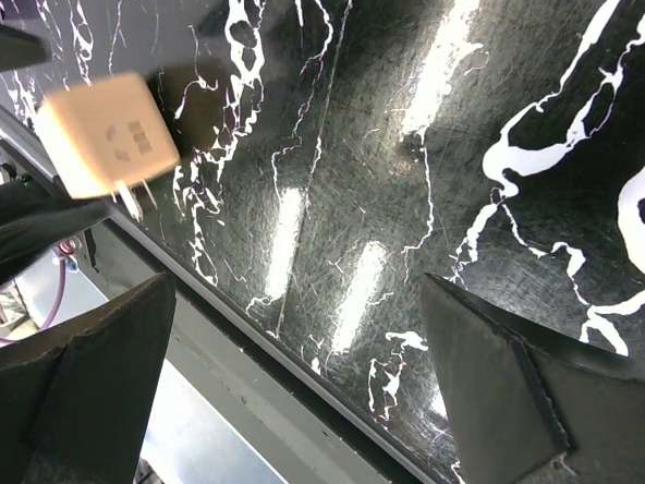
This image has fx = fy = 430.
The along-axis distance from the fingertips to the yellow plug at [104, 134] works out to 0.11 meters.
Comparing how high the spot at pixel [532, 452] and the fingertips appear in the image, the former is lower.
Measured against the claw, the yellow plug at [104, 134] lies left.
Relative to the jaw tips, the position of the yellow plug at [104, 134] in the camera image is higher.
